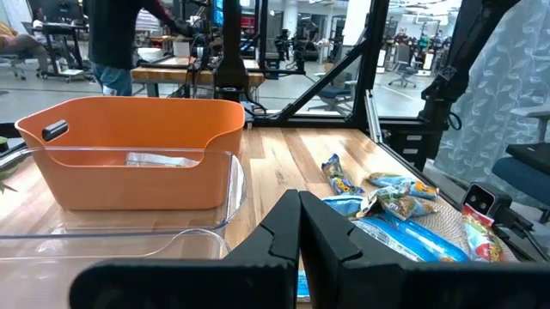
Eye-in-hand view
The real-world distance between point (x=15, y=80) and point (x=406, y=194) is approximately 513.9 cm.
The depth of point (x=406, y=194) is 38.9 cm.
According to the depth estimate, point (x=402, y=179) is 46.6 cm from the camera.
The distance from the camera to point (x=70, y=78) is 382.4 cm.
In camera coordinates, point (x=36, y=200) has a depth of 39.8 cm.
